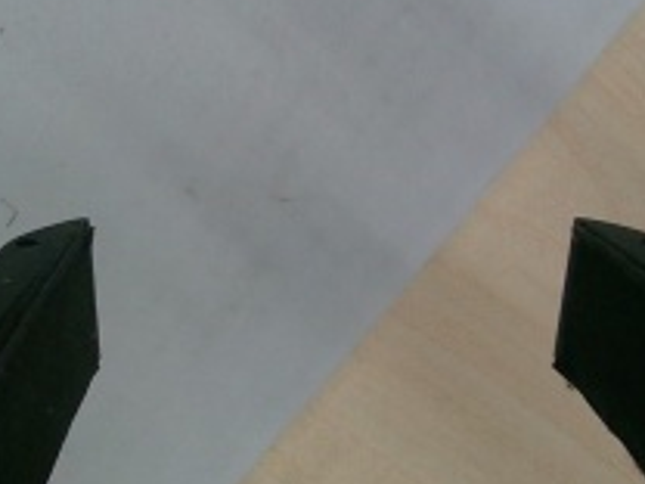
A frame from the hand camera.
How far away from the viewer does the spot at pixel (x=274, y=20) sit? No need to be exact.
about 0.19 m
Give me the direct distance from the spot at pixel (x=553, y=243) to the spot at pixel (x=392, y=116). No need to be exact.
about 0.07 m
Give the depth of the spot at pixel (x=553, y=243) relative to the camera. No need to be exact.
about 0.23 m
Along the optical axis, what's the offset from the spot at pixel (x=72, y=271) to the spot at pixel (x=398, y=314)? No need to be exact.
about 0.14 m
Give the 3D distance separating the spot at pixel (x=500, y=283) and the spot at pixel (x=386, y=454). No need to be exact.
about 0.07 m
Camera-to-spot at pixel (x=500, y=283) range? No need to be exact.
about 0.23 m
Please tell me the depth of the spot at pixel (x=386, y=454) as seen from the camera. No need to be exact.
about 0.23 m
